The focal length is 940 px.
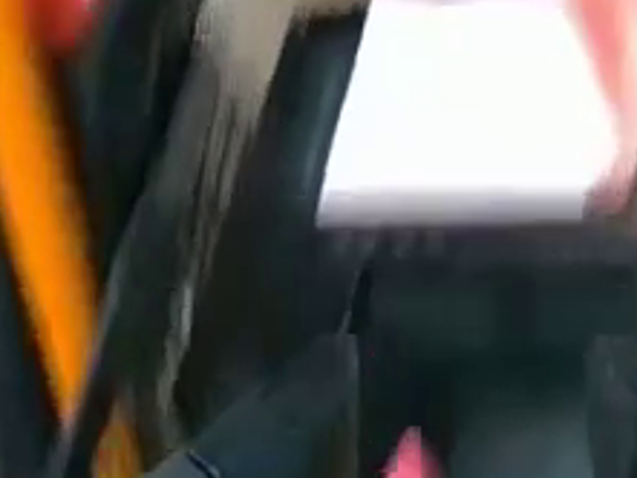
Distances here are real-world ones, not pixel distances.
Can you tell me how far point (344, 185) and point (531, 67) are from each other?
52 millimetres

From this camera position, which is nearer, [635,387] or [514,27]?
[635,387]

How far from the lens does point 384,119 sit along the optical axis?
0.742 feet

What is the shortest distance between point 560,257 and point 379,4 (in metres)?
0.103

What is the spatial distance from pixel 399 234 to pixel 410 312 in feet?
0.055

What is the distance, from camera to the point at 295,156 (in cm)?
22.9

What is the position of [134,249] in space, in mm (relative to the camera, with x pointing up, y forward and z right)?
(-1, 109, -21)

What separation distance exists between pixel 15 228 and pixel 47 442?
0.029 metres

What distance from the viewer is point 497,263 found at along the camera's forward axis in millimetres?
185

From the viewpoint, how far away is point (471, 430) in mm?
184

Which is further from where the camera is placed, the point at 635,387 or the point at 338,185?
the point at 338,185

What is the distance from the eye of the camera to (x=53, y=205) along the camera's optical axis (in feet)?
0.352

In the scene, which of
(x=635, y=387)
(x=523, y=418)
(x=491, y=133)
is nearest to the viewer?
(x=635, y=387)

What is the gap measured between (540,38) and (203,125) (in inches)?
4.93

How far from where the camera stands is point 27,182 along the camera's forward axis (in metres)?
0.106

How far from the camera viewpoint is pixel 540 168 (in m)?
0.196

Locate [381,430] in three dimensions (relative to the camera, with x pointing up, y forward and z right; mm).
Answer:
(-37, 180, 12)

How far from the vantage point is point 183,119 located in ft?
0.377

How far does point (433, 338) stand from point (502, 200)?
3.3 centimetres

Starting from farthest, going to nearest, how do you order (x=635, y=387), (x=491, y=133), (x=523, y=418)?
(x=491, y=133) → (x=523, y=418) → (x=635, y=387)

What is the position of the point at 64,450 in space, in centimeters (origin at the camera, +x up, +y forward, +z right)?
(-2.3, 10.3, -2.7)

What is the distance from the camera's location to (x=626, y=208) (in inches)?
7.17
